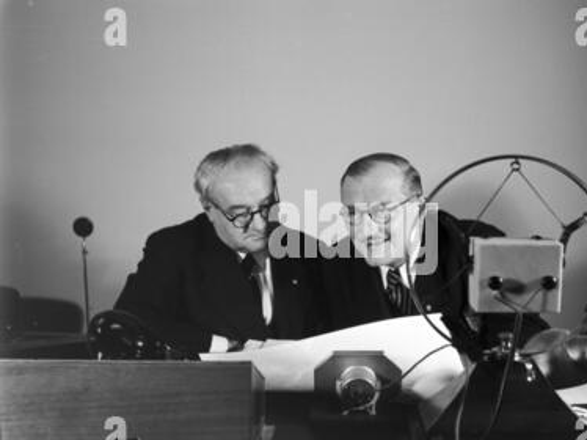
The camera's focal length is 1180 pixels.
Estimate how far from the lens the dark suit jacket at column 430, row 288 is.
2.29 metres
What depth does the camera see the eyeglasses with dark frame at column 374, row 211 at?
2.33 metres
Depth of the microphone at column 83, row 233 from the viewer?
2.35 metres
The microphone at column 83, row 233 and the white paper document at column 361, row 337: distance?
0.59 metres
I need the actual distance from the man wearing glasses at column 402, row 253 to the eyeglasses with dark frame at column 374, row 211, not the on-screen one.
0.10 metres
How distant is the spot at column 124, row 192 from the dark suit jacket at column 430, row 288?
0.64 metres
